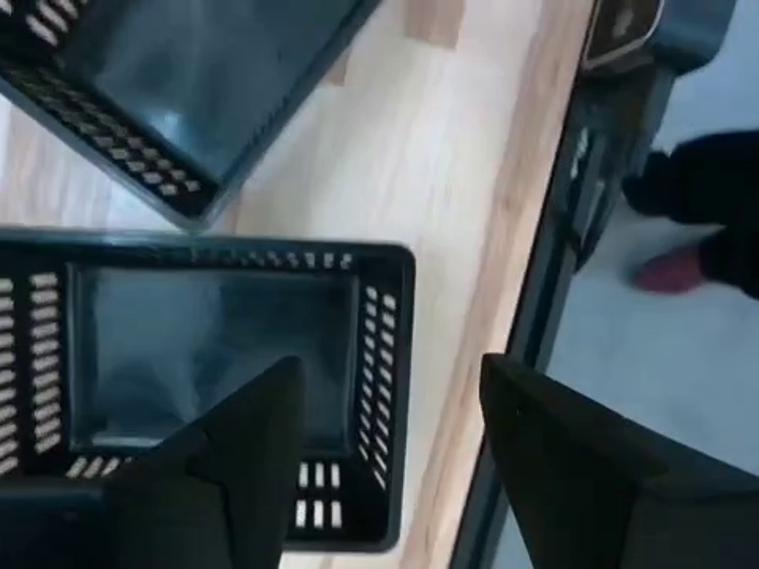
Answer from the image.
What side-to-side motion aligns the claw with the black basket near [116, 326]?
Maybe 11.2 centimetres to the left.
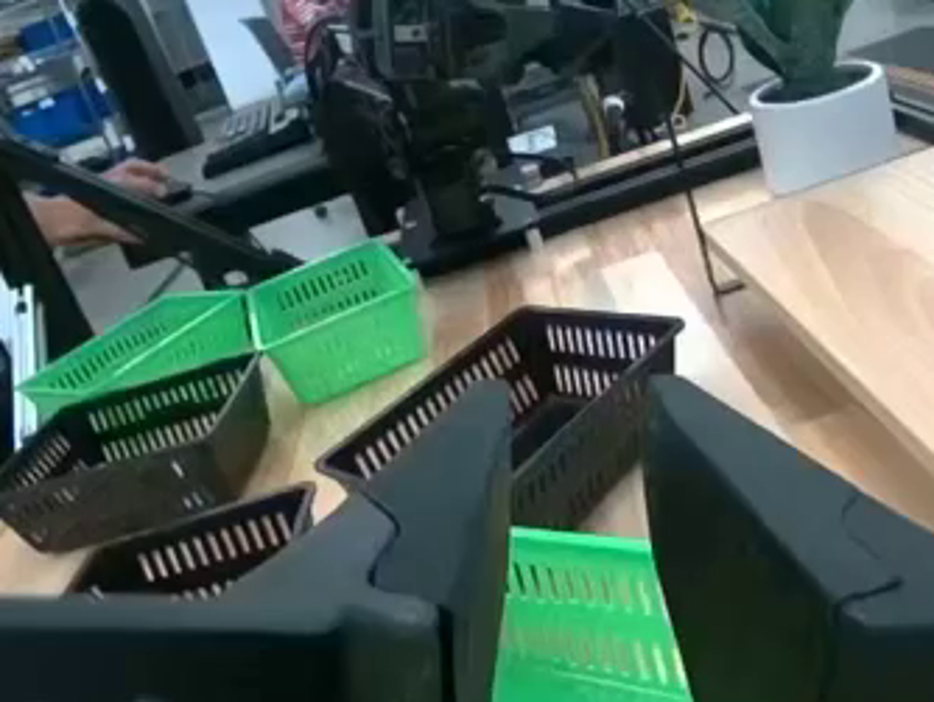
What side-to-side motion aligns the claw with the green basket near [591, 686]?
Maybe 2.3 centimetres to the right.
